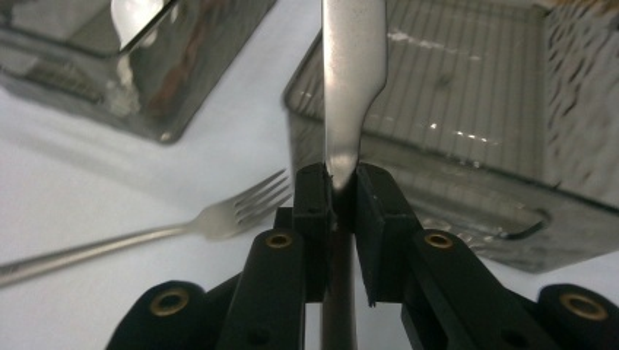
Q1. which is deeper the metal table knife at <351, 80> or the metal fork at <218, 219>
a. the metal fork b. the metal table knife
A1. a

